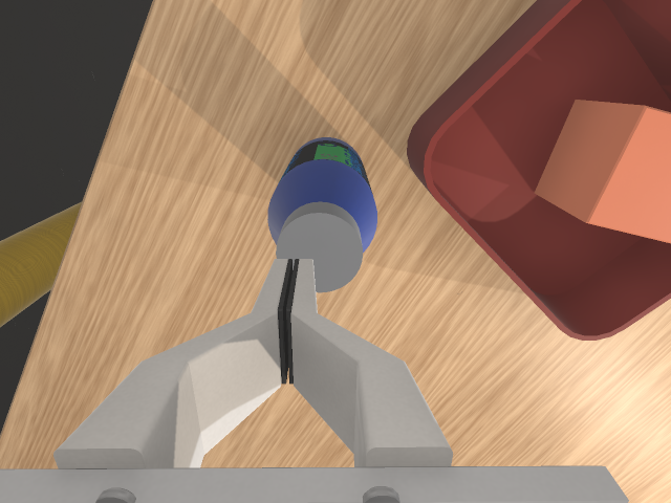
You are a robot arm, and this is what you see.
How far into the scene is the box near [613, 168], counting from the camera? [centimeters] Roughly 19.1 cm.
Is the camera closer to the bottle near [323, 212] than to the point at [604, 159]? yes
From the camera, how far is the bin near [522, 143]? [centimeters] I'd say 24.2 cm.
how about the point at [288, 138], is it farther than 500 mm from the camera no
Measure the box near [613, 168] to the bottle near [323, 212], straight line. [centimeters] 14.7 cm
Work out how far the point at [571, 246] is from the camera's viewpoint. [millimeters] The depth is 268 mm.
